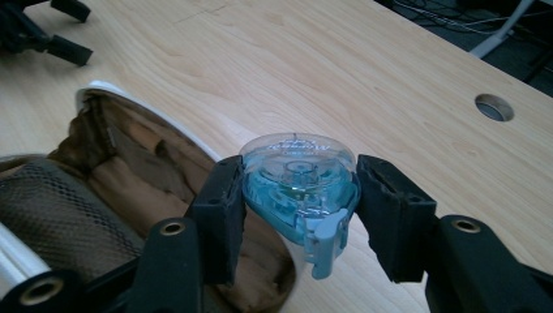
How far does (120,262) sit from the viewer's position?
17.7 centimetres

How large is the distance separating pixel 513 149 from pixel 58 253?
0.448 metres

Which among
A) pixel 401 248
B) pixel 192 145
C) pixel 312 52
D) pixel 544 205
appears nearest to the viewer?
pixel 401 248

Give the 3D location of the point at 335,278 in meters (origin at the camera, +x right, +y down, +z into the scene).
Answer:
(0.050, 0.102, 0.237)

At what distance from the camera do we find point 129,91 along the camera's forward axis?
334 millimetres

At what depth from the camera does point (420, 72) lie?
39.6 cm

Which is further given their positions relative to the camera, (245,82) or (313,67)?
(313,67)

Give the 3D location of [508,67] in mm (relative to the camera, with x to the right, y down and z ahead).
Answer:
(1265, -486, 1534)

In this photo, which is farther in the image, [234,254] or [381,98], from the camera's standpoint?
[381,98]

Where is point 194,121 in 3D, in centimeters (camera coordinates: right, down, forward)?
(-9.0, -3.8, 31.6)

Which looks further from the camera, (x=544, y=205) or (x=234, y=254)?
(x=544, y=205)

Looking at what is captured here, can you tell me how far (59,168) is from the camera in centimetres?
21.0

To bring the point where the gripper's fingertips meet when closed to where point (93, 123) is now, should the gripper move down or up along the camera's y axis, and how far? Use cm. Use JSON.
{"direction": "up", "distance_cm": 3.4}

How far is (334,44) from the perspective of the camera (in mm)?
415

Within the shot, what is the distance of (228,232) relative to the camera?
7.2cm

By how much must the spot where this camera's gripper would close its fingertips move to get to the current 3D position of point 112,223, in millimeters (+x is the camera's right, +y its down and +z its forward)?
(-120, 39, 79)

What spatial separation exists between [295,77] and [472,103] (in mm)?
236

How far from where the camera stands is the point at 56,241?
0.176 m

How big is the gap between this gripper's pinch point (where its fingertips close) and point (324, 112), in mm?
239

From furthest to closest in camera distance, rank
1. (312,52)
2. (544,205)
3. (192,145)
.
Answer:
(312,52), (544,205), (192,145)

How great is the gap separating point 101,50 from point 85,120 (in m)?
0.192

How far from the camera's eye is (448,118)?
1.153 feet

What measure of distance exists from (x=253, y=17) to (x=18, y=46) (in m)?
0.293

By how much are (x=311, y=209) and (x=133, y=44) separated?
397 millimetres

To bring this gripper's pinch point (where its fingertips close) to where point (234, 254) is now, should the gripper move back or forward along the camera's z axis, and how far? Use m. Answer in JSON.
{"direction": "back", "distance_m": 0.036}

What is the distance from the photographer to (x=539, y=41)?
1.632m

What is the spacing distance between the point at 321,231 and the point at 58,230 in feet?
0.603
